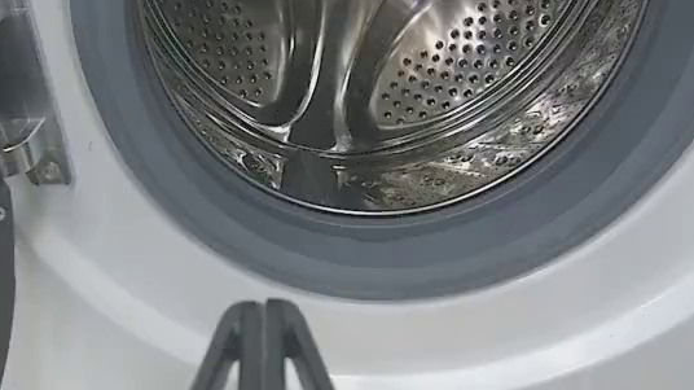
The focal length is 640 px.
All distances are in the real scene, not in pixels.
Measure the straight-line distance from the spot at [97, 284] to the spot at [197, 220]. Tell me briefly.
It comes to 84 mm.

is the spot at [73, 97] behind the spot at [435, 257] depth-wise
no

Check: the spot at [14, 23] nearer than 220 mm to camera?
no

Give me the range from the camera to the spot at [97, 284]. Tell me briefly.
400 mm from the camera.

